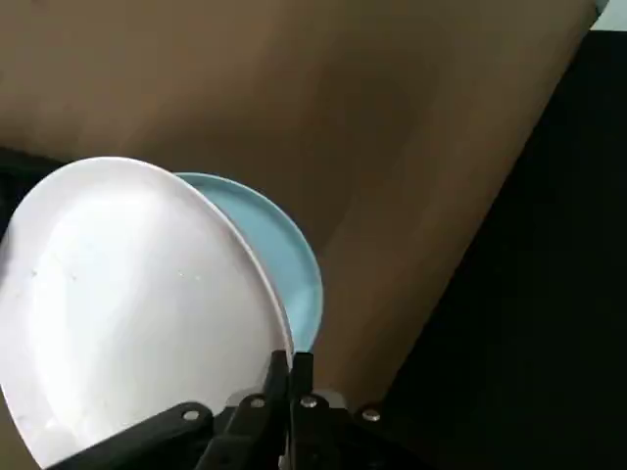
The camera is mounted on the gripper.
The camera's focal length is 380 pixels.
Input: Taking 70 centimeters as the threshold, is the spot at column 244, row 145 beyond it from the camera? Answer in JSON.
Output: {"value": false}
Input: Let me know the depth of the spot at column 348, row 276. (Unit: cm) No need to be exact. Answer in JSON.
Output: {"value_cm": 50}
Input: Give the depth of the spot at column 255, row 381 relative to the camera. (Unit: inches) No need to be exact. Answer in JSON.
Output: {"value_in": 6}
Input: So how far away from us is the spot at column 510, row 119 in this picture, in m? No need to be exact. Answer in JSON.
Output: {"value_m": 0.57}
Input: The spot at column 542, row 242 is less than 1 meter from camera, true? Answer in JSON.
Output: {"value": true}
